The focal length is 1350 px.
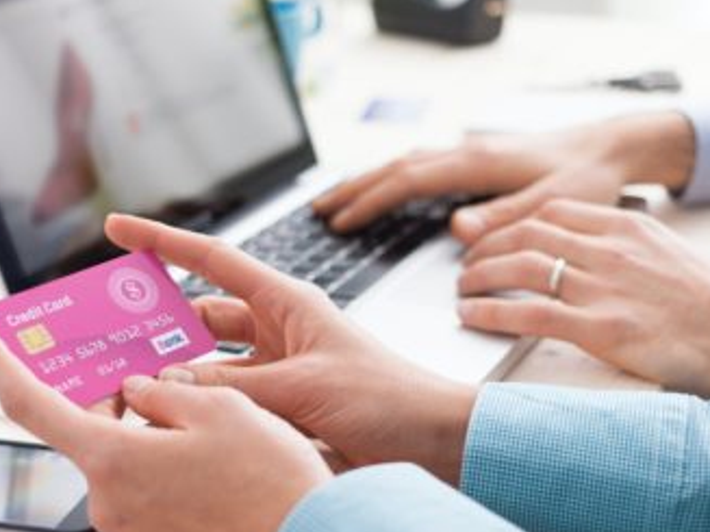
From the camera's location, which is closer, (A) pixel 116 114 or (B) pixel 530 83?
(A) pixel 116 114

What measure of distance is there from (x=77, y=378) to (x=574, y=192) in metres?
0.51

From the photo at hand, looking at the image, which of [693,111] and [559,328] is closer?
[559,328]

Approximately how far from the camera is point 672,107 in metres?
1.20

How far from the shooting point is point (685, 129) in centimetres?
116

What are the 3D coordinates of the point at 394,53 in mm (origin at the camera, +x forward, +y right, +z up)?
(1634, 47, 257)

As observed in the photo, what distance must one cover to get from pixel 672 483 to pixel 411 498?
6.8 inches

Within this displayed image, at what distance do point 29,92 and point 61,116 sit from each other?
0.12 feet

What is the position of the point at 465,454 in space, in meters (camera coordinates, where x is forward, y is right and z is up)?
(0.72, 0.06, -0.10)

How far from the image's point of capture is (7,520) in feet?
2.27

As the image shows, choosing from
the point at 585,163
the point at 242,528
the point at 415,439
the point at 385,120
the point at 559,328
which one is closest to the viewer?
the point at 242,528

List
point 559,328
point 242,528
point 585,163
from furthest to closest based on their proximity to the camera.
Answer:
point 585,163 > point 559,328 > point 242,528

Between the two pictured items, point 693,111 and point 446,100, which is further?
point 446,100

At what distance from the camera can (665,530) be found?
0.71 metres

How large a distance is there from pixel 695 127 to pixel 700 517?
529mm

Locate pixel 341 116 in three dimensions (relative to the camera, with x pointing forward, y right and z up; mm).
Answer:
(1404, -13, 156)

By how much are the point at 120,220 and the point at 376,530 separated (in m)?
0.27

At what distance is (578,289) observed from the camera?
920 mm

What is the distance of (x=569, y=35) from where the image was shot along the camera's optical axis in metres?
1.67

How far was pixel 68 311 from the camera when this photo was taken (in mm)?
748

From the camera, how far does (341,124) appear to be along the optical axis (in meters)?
1.37

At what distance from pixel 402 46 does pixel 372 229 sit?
624 mm

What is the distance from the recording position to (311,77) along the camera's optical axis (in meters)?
1.50
